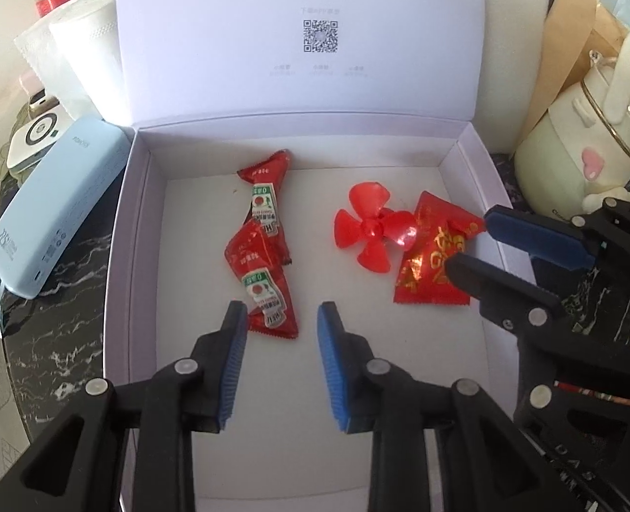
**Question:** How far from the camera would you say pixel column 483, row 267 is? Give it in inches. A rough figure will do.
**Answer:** 4 inches

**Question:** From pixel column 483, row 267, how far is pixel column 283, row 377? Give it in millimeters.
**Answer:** 120 millimeters

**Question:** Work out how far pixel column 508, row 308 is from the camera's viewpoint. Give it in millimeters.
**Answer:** 90 millimeters

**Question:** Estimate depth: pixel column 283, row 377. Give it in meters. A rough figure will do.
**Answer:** 0.16 meters

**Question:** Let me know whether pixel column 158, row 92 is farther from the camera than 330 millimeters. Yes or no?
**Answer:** no

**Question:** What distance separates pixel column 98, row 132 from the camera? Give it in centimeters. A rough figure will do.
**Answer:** 17 centimeters

